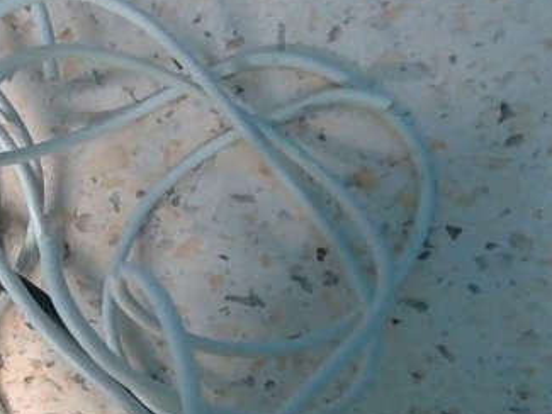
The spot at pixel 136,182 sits 9.5 centimetres from the camera.
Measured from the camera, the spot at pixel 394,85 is 8.9 centimetres away.
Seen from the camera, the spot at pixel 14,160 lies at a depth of 9.4 centimetres.
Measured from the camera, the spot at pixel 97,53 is 9.5 centimetres away.
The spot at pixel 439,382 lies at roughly 8.7 centimetres from the camera.
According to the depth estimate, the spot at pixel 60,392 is 9.7 centimetres from the camera.
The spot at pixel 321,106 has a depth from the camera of 9.0 centimetres.
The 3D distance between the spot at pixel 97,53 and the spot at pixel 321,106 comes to 3.3 centimetres.
